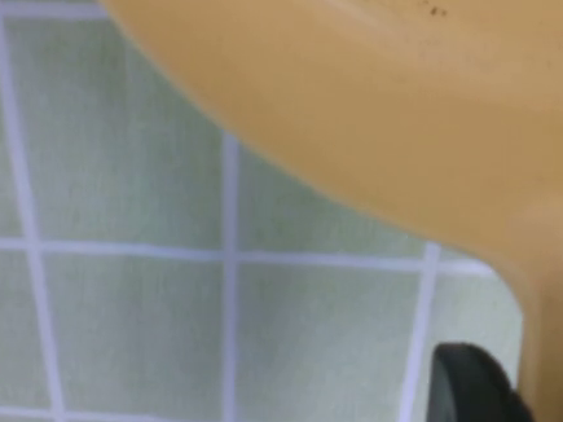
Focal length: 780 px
camera range gap pixel (13, 284) over pixel (9, 23): 0.03 meters
greater camera distance (pixel (397, 335), pixel (92, 4)): Pixel (397, 335)
true distance pixel (7, 244) to pixel (397, 335): 0.10 meters
